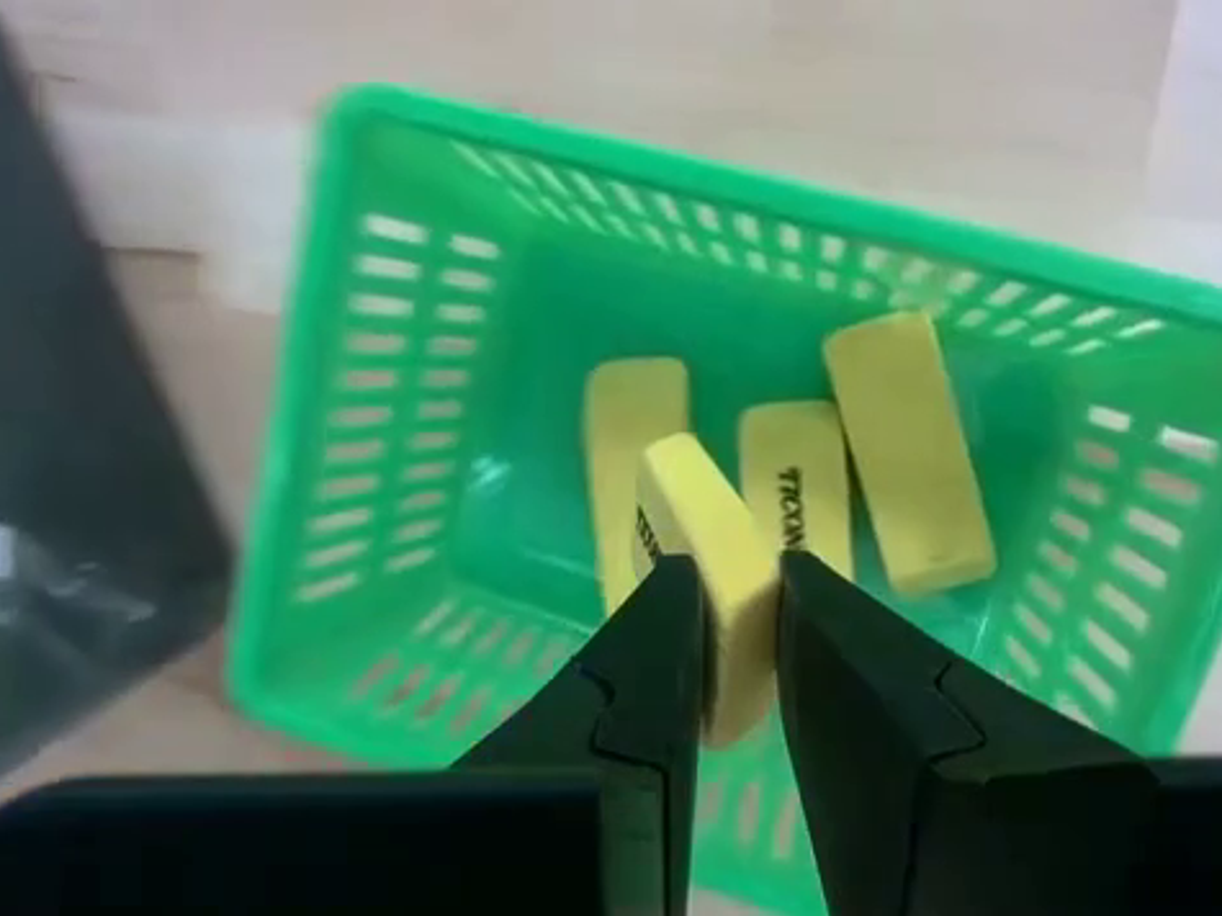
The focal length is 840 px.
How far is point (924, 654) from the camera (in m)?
0.075
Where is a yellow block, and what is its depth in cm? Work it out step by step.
Location: (886, 361)
Opposite edges: (873, 319), (947, 587)
Apparent span = sqrt((947 - 873)^2 + (587 - 319)^2) = 278 px
True span: about 5.8 cm
Depth = focal length * true span / apparent span = 840 * 5.8 / 278 = 17.5 cm
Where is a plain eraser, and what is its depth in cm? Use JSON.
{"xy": [695, 523], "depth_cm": 11.4}
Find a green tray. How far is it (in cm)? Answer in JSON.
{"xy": [531, 248], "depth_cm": 19.1}
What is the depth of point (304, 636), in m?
0.168
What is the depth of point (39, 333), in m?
0.190
